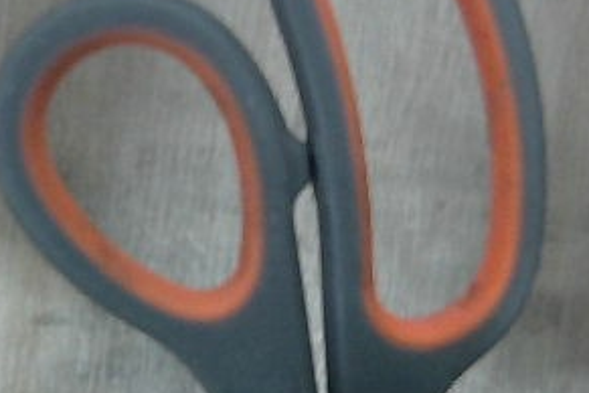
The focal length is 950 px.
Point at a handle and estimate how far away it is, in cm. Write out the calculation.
Pixel: (393, 365)
Opposite edges: (320, 223), (543, 194)
Size in pixels = √((543 - 320)² + (223 - 194)²) = 225 px
True size ≈ 3.3 cm
Distance from the camera = focal length · true size / size in pixels = 950 · 3.3 / 225 = 13.9 cm
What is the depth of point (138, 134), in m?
0.208
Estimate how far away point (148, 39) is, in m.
0.130
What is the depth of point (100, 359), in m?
0.214
